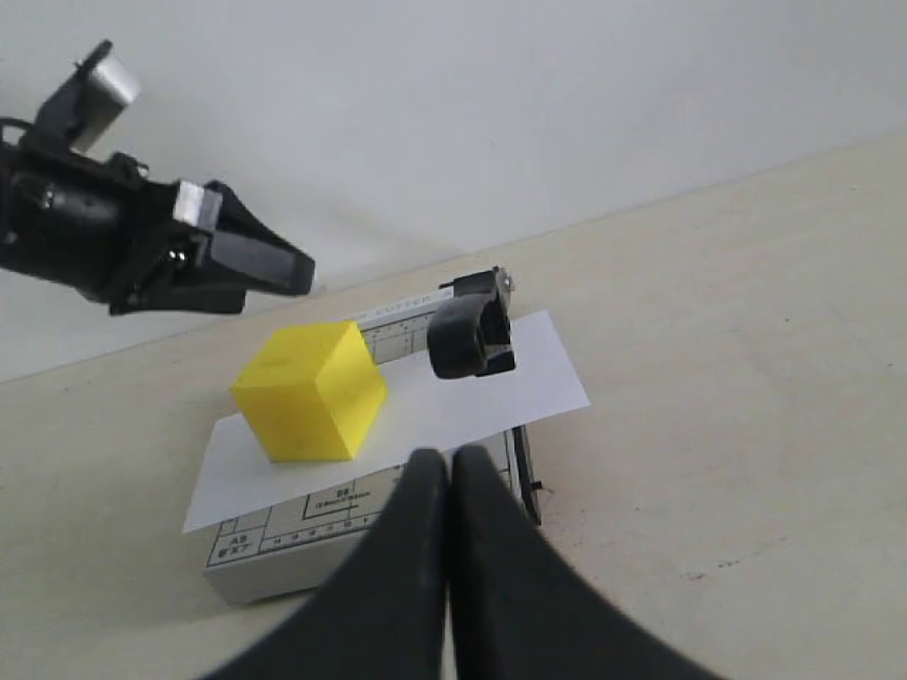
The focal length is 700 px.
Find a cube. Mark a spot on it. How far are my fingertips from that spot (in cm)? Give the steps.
Where the fingertips would meet: at (448, 495), depth ≈ 12.0 cm
Cube: at (309, 395), depth ≈ 39.8 cm
Ahead = object depth - fingertip depth = 39.8 - 12.0 = 27.8 cm
Right of the fingertips ≈ -8.0 cm
Down from the fingertips ≈ 1.7 cm
Distance = √(ahead² + right² + down²) = √(27.8² + (-8.0)² + 1.7²) = 29.0 cm
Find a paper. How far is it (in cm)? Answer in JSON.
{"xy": [430, 411], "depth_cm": 43.7}
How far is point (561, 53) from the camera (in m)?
0.584
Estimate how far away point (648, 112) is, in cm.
61.2
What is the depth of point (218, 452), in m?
0.474
